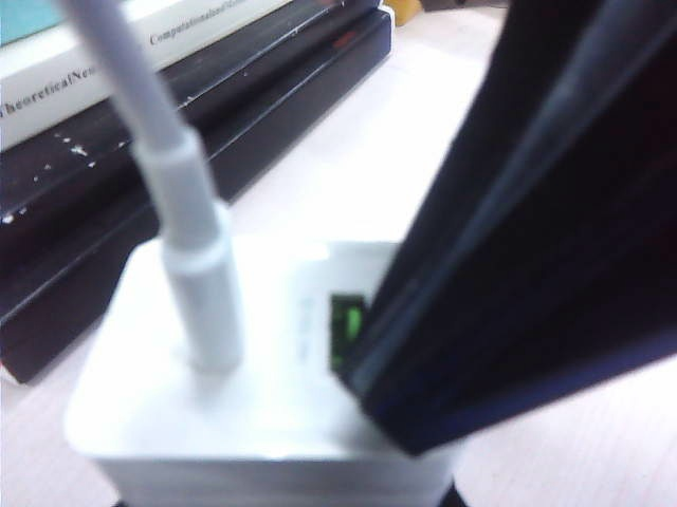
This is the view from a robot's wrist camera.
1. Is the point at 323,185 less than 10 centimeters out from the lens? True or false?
False
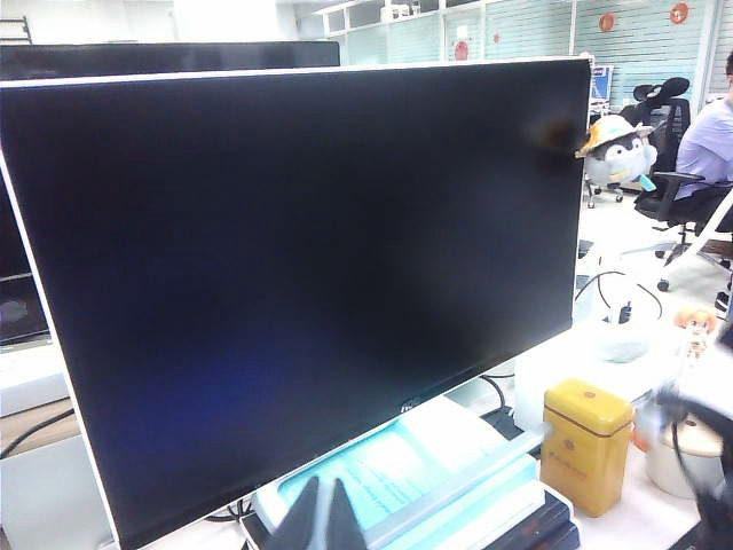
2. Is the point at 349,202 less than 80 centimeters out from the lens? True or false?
True
